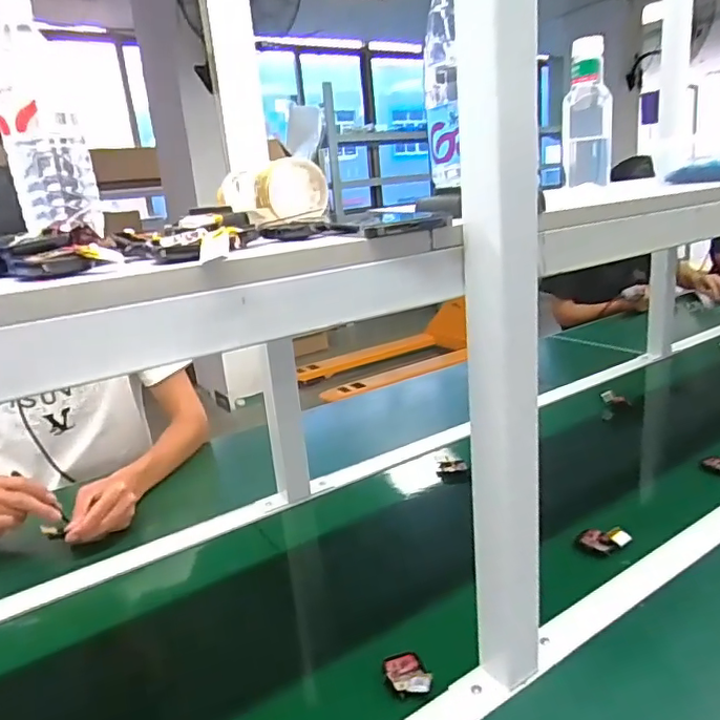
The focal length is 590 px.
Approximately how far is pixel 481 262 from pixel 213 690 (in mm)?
1084

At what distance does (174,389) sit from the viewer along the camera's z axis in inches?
42.22

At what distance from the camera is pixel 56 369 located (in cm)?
31.4

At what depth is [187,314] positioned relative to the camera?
0.344 meters

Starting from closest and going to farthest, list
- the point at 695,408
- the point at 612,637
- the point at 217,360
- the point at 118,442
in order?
the point at 612,637
the point at 118,442
the point at 695,408
the point at 217,360

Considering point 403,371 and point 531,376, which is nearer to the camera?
point 531,376

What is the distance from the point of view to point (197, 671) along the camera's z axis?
115.5 centimetres

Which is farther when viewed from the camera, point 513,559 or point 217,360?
point 217,360

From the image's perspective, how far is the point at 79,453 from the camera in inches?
40.29

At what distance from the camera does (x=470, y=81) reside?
407mm

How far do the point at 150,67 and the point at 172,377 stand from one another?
6.670ft

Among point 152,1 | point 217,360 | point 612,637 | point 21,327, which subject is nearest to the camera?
point 21,327

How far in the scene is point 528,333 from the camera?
44.9cm

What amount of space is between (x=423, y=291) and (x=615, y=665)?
40.8 centimetres

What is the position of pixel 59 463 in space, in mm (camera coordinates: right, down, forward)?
(-519, 179, 1014)

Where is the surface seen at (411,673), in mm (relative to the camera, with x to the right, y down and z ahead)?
(49, 296, 554)

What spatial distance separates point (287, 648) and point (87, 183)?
3.306 feet

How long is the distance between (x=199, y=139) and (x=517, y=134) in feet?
8.163

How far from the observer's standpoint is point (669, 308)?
1242 mm

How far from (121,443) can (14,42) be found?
702mm

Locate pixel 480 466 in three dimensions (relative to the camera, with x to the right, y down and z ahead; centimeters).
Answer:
(10.0, 8.9, 49.0)

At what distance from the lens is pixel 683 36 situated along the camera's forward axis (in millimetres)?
1132

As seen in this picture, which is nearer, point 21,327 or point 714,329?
point 21,327
